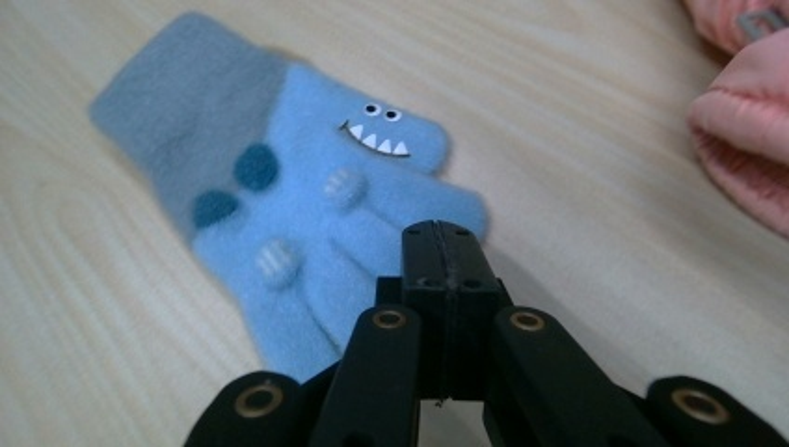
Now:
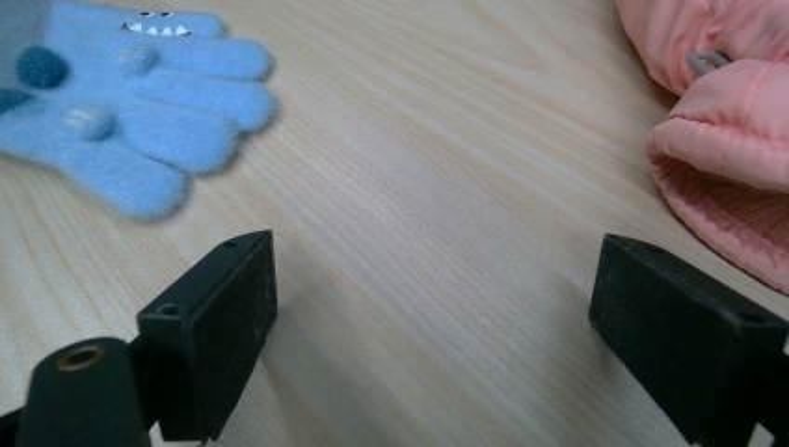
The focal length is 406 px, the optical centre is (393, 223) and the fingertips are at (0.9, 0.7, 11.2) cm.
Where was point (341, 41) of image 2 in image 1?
[371, 18]
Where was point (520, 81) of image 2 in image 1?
[556, 45]
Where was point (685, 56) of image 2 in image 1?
[735, 14]
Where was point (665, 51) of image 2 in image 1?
[714, 6]
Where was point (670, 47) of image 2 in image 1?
[720, 2]
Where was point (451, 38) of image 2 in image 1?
[482, 2]
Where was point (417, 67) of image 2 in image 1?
[449, 40]
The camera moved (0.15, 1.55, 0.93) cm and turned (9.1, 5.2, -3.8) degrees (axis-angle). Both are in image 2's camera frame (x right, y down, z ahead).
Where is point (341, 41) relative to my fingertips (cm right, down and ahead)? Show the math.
Match in image 1: (371, 18)
Lens distortion: small
Without the rotation = (371, 18) rotated by (-9.1, -5.2, 3.8) degrees = (347, 90)
Shift in y = 90 - 41 = 49 px
Pixels from centre = 90 - 223 = -133 px
Depth = (focal length × move down - pixels from centre × move ahead) / shift = (406 × 1.55 - (-133) × 0.93) / 49 = (629.3 - (-123.69)) / 49 = 752.99 / 49 = 15.4 cm
Right of the camera = (x - centre x) × depth / focal length = (341 - 393) × 15.4 / 406 = -2.0 cm
Down from the camera = (y - centre y) × depth / focal length = (41 - 223) × 15.4 / 406 = -6.9 cm
Offset = (right, down, depth) - fingertips = (-2.0, -6.9, 15.4) - (0.9, 0.7, 11.2) = (-2.9, -7.6, 4.2) cm
Between the fingers? no
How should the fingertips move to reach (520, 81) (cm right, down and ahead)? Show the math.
Match in image 1: (556, 45)
Lens distortion: small
Without the rotation = (556, 45) rotated by (-9.1, -5.2, 3.8) degrees = (516, 131)
Shift in y = 131 - 81 = 50 px
Pixels from centre = 131 - 223 = -92 px
Depth = (focal length × move down - pixels from centre × move ahead) / shift = (406 × 1.55 - (-92) × 0.93) / 50 = (629.3 - (-85.56)) / 50 = 714.86 / 50 = 14.3 cm
Right of the camera = (x - centre x) × depth / focal length = (520 - 393) × 14.3 / 406 = 4.5 cm
Down from the camera = (y - centre y) × depth / focal length = (81 - 223) × 14.3 / 406 = -5.0 cm
Offset = (right, down, depth) - fingertips = (4.5, -5.0, 14.3) - (0.9, 0.7, 11.2) = (3.6, -5.7, 3.1) cm
Between the fingers? no
